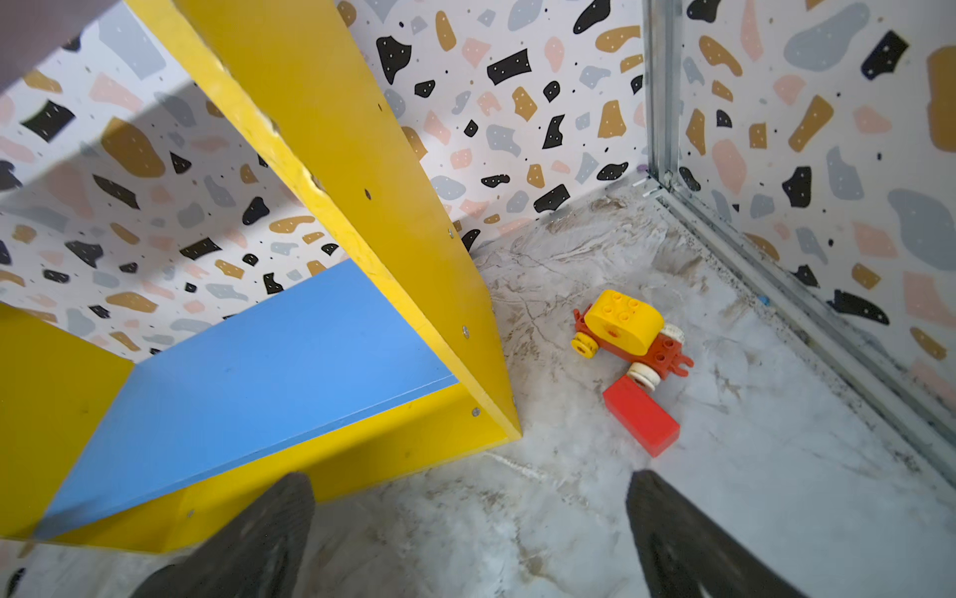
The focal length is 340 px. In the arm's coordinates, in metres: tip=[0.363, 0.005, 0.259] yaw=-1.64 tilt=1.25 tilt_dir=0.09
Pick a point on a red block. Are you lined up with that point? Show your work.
Red block: at (652, 426)
Spot straight below the gripper: (601, 581)
Error right in the image ~ 0.068 m
Error up in the image ~ 0.090 m
Image right, in the arm's axes = (cos(yaw), sin(yaw)) = (cos(-1.64), sin(-1.64)) = (-0.069, -0.998)
Image up, in the arm's axes = (-sin(yaw), cos(yaw)) = (0.998, -0.069)
Move = error right * image right + error up * image up = 0.068 * (-0.069, -0.998) + 0.090 * (0.998, -0.069) = (0.085, -0.074) m
Goal = tip + move = (0.363, 0.005) + (0.085, -0.074) = (0.448, -0.069) m
Distance to move = sqrt(0.085**2 + (-0.074)**2) = 0.113 m
Lined up (within 0.02 m)? 0.113 >= 0.02, so no
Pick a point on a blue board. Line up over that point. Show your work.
Blue board: at (320, 358)
Spot straight below the gripper: (601, 581)
Error right in the image ~ -0.203 m
Error up in the image ~ 0.149 m
Image right, in the arm's axes = (cos(yaw), sin(yaw)) = (cos(-1.64), sin(-1.64)) = (-0.069, -0.998)
Image up, in the arm's axes = (-sin(yaw), cos(yaw)) = (0.998, -0.069)
Move = error right * image right + error up * image up = -0.203 * (-0.069, -0.998) + 0.149 * (0.998, -0.069) = (0.163, 0.192) m
Goal = tip + move = (0.363, 0.005) + (0.163, 0.192) = (0.526, 0.197) m
Distance to move = sqrt(0.163**2 + 0.192**2) = 0.252 m
Already lined up (within 0.02 m)? 0.252 >= 0.02, so no
